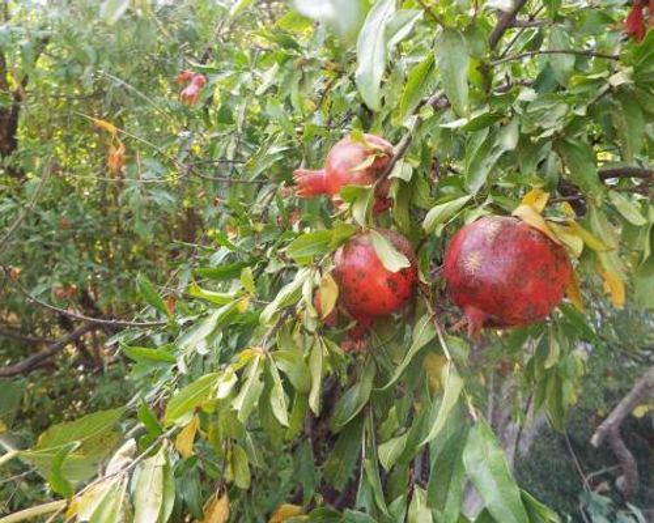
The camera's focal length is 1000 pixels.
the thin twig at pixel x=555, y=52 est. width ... 0.003 m.
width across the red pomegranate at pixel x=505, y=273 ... 0.083 m.
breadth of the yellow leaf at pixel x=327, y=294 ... 0.013 m.
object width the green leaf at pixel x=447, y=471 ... 0.020 m.
